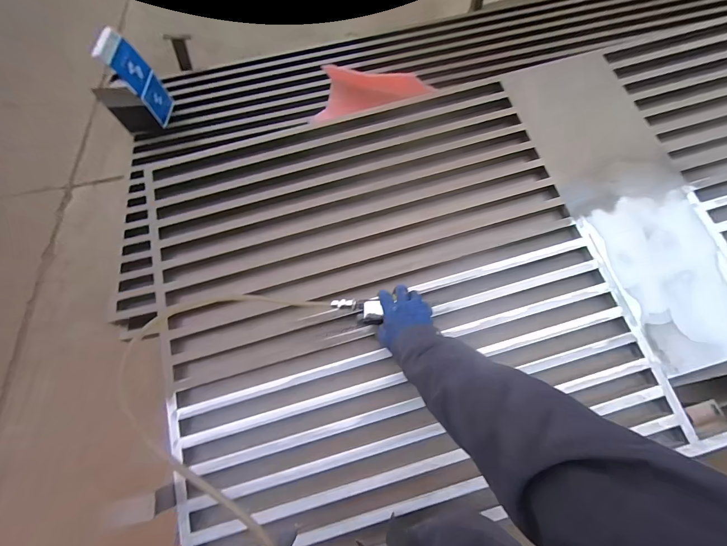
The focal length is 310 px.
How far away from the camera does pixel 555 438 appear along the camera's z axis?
31.4 cm

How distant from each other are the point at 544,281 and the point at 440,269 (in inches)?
9.72

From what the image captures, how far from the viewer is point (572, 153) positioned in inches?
30.26

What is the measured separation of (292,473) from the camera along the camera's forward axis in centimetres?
62.0

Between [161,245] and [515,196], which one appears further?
[515,196]

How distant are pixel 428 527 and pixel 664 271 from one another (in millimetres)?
710

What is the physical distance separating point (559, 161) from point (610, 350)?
0.448 m

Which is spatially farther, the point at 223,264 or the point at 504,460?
the point at 223,264

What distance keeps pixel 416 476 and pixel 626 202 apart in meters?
0.770

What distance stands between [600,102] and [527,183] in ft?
0.882

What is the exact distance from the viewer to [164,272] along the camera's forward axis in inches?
28.95

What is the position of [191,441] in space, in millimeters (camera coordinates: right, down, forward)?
(-357, 348, 653)

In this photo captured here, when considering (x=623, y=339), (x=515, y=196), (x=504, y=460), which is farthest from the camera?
(x=515, y=196)

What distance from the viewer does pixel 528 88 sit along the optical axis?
79.3 centimetres

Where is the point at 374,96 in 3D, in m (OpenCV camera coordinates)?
(0.031, -0.499, 0.890)

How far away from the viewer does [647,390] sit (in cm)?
63.6

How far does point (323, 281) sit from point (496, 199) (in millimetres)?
515

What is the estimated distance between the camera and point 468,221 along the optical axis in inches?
34.38

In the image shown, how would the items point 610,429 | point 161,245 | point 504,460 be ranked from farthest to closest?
point 161,245 > point 504,460 > point 610,429

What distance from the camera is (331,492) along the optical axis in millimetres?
605

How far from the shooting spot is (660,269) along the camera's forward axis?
0.686 metres

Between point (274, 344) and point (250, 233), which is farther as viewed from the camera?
point (250, 233)

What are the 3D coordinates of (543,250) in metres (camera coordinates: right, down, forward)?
(0.419, -0.053, 0.732)
